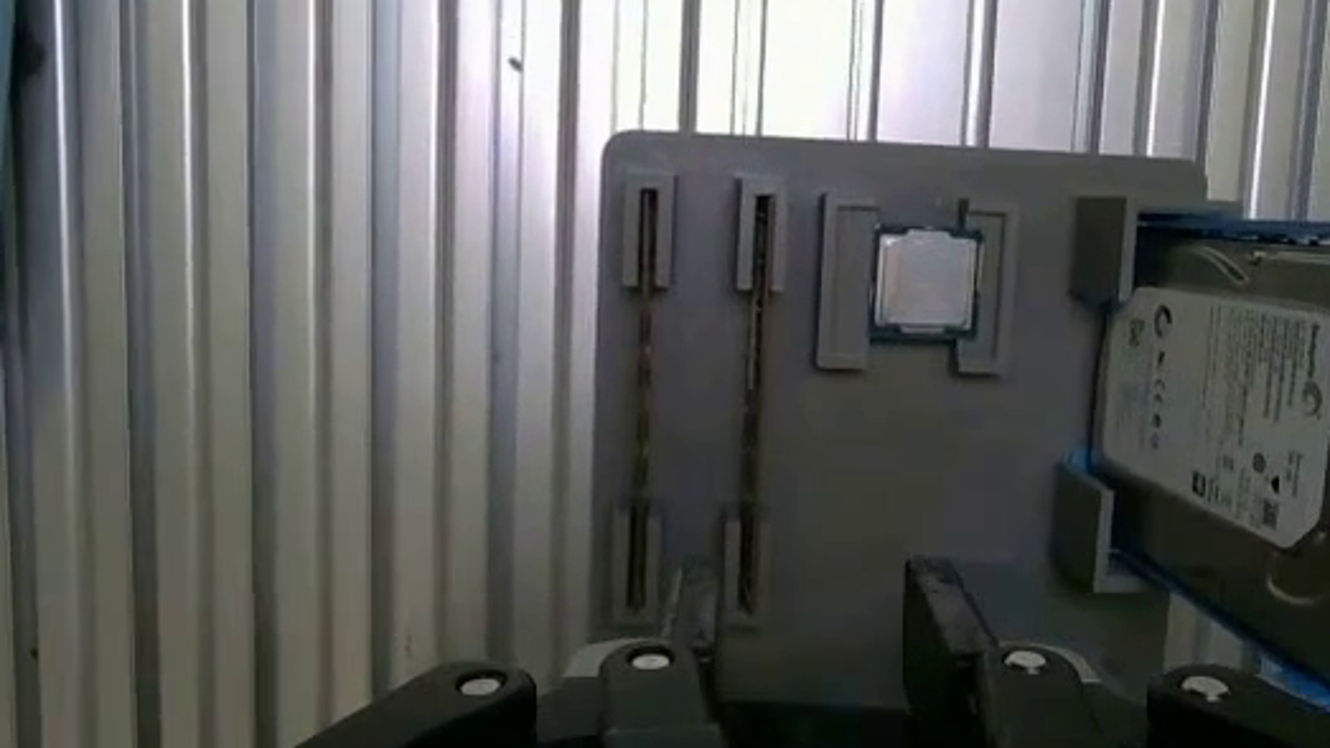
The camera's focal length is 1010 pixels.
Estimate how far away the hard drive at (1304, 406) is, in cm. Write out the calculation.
True size ≈ 10.2 cm
Opposite edges: (1286, 660), (1316, 242)
Size in pixels = √((1316 − 1286)² + (660 − 242)²) = 419 px
Depth = focal length × true size ÷ size in pixels = 1010 × 10.2 ÷ 419 = 24.6 cm
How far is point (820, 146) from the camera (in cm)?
33.4
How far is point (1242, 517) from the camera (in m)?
0.26
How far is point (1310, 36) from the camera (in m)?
0.35
